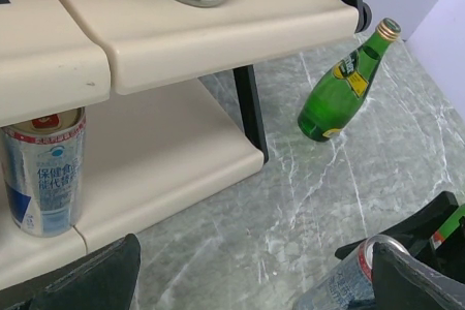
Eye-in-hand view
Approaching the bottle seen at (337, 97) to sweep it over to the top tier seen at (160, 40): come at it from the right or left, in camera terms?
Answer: right
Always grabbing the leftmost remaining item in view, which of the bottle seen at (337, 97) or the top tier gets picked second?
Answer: the bottle
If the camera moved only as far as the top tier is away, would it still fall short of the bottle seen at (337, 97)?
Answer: yes
